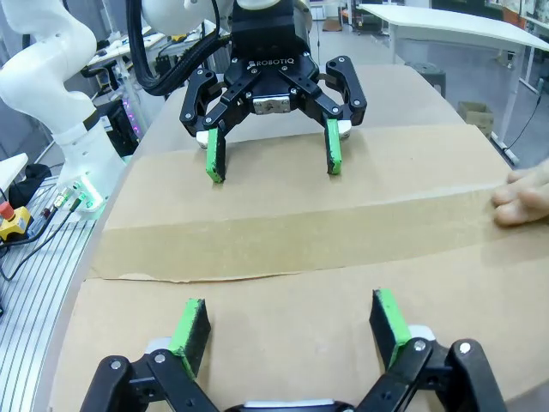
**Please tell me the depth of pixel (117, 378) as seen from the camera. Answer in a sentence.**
The distance from the camera to pixel (117, 378) comes out to 84 mm.

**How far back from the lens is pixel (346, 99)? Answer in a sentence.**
Relative to the camera, pixel (346, 99) sits at a depth of 243 mm.

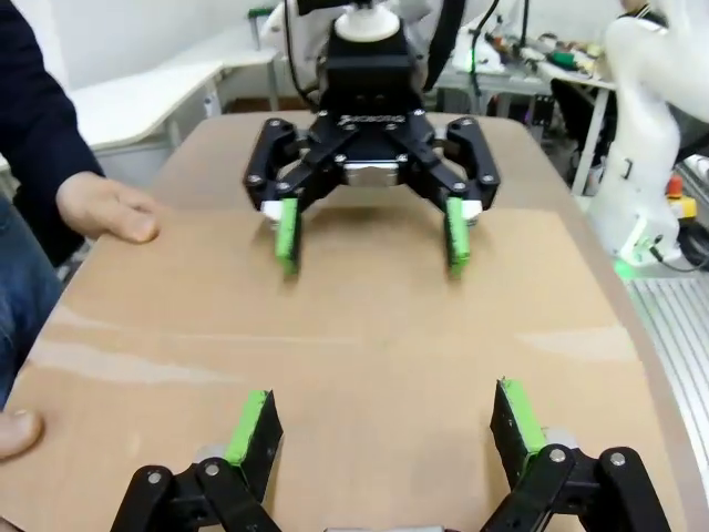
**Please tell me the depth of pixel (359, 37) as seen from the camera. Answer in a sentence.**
The distance from the camera to pixel (359, 37) comes out to 218 mm.

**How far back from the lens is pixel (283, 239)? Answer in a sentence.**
Relative to the camera, pixel (283, 239) sits at a depth of 212 mm.

